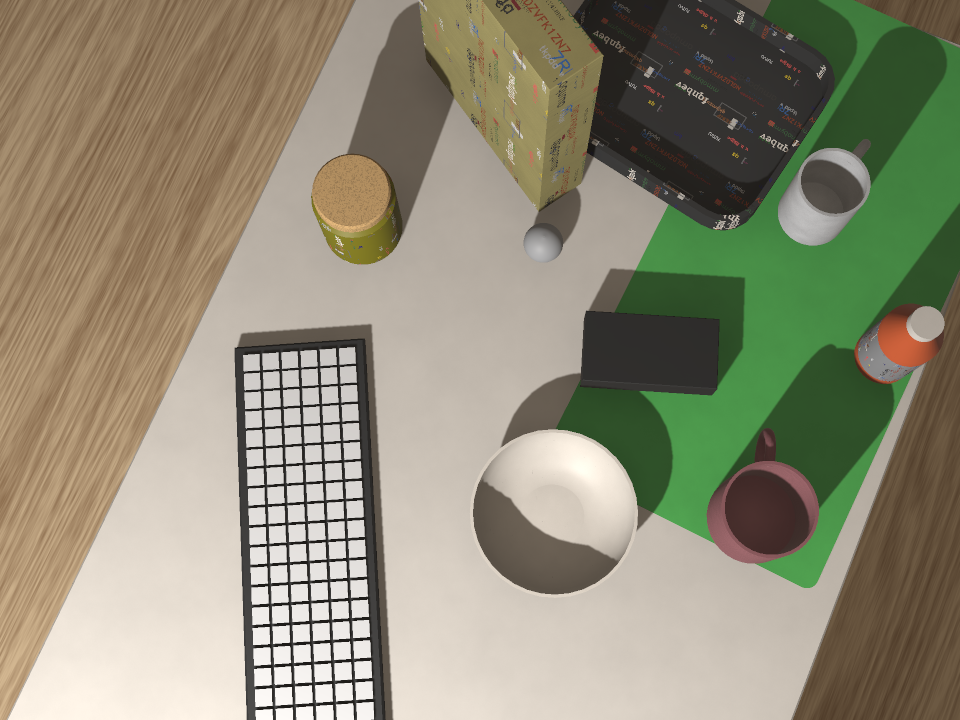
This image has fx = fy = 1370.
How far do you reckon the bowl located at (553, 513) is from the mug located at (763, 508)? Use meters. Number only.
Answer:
0.20
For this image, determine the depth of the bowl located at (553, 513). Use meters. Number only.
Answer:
1.33
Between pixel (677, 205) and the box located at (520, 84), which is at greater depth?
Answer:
pixel (677, 205)
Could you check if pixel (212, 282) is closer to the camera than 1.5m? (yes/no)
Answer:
No
